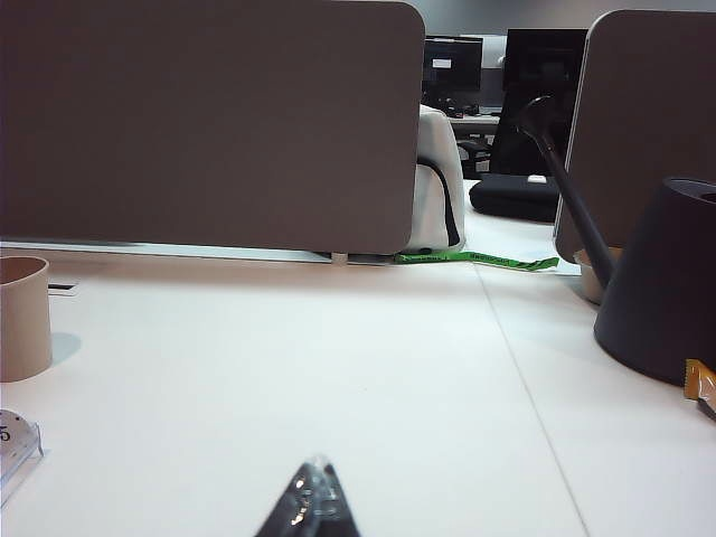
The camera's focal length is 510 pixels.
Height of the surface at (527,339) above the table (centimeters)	0
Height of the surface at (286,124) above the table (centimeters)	19
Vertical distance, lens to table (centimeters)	26
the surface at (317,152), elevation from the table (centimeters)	16
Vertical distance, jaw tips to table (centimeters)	19
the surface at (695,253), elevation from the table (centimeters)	12
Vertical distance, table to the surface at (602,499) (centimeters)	0
